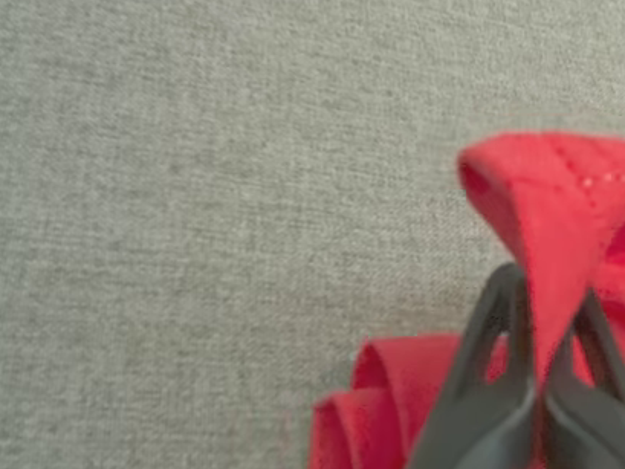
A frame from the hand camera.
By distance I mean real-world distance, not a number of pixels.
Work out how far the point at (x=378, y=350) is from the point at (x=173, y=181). 51 mm.
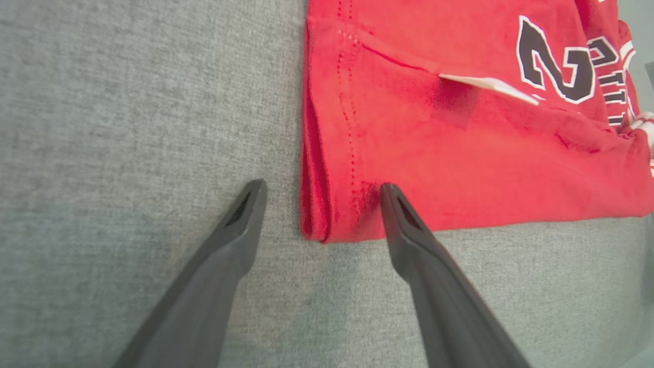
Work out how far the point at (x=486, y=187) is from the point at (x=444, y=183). 27 mm.
